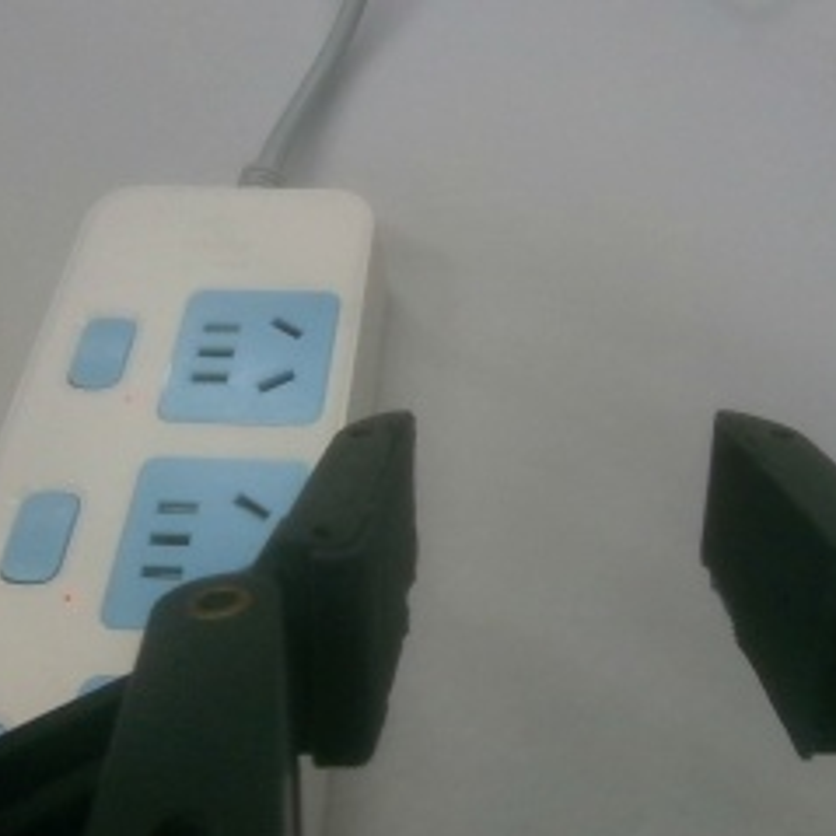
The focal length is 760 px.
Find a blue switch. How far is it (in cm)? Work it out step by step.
Location: (40, 533)
Edge pixels: (24, 582), (55, 489)
Span in the image = √((55 - 24)² + (582 - 489)²) = 98 px
True span ≈ 1.8 cm
Distance from the camera = focal length · true span / span in the image = 760 · 1.8 / 98 = 14.0 cm
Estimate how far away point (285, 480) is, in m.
0.148
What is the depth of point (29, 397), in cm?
15.7
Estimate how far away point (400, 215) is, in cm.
22.0
